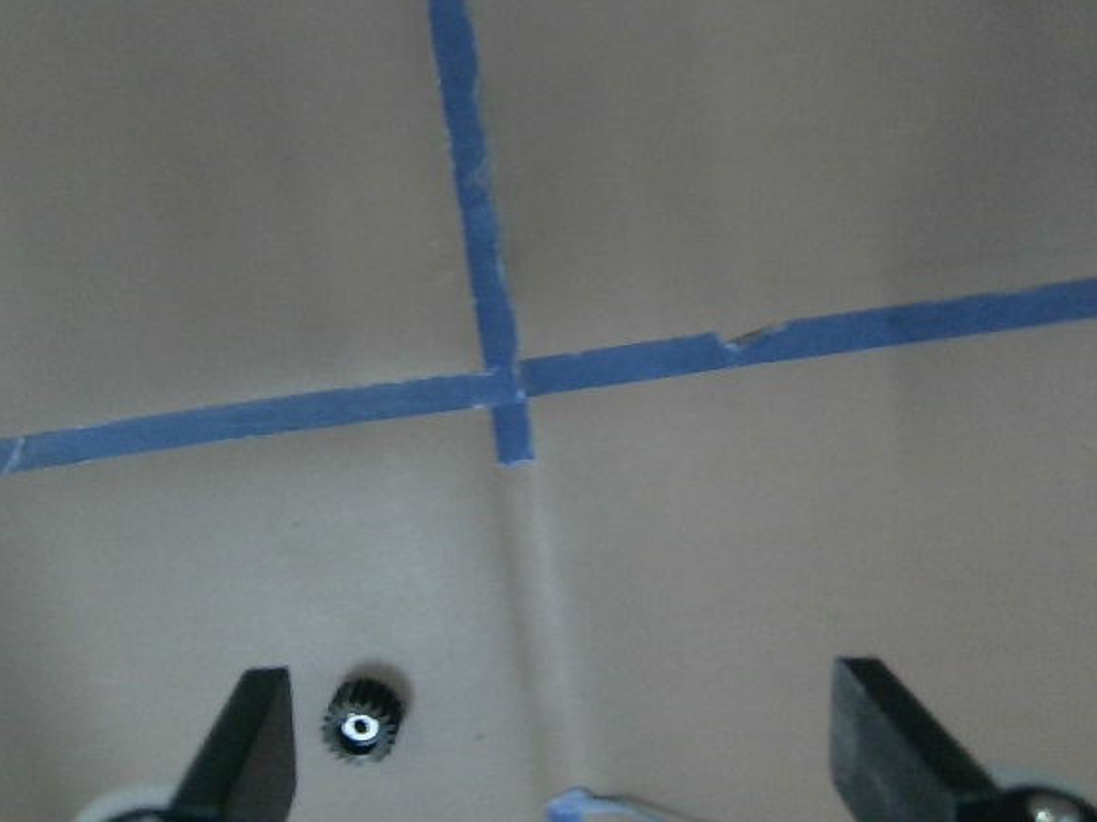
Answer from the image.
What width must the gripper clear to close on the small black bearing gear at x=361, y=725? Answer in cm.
Approximately 2.0 cm

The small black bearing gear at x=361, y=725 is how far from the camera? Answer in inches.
Approximately 9.9 in

